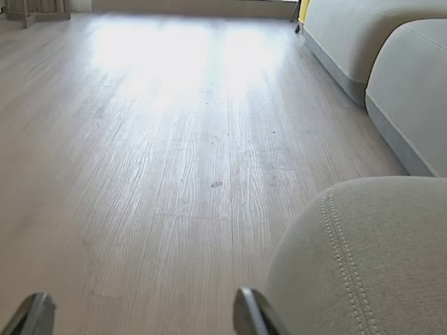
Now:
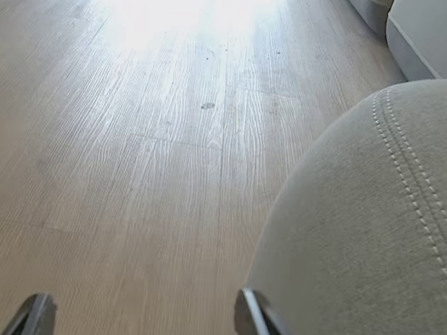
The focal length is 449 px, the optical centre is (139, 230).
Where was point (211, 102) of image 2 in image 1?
[219, 181]
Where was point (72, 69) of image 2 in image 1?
[101, 162]
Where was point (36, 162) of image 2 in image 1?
[81, 243]
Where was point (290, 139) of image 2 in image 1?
[289, 206]
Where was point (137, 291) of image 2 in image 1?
out of view
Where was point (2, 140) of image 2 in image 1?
[52, 227]
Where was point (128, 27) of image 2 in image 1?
[143, 122]
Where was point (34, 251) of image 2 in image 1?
[88, 314]
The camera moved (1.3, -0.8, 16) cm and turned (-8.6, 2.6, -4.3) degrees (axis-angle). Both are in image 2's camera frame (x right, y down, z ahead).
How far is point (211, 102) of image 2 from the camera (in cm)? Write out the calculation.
In image 1: (219, 181)
Lens distortion: small
Corrected for the turn = (219, 181) rotated by (8.6, -2.6, 4.3) degrees = (206, 117)
Shift in y = 117 - 102 = 15 px
Pixels from centre = 117 - 230 = -113 px
Depth = (focal length * move down - pixels from centre * move ahead) / shift = (449 * (-0.8) - (-113) * 16) / 15 = (-359.2 - (-1808)) / 15 = 1448.8 / 15 = 96.6 cm
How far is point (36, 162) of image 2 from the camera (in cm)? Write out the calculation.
In image 1: (81, 243)
Lens distortion: small
Corrected for the turn = (81, 243) rotated by (8.6, -2.6, 4.3) degrees = (61, 170)
Shift in x = 61 - 36 = 25 px
Pixels from centre = 61 - 139 = -78 px
Depth = (focal length * move right - pixels from centre * move ahead) / shift = (449 * 1.3 - (-78) * 16) / 25 = (583.7 - (-1248)) / 25 = 1831.7 / 25 = 73.3 cm
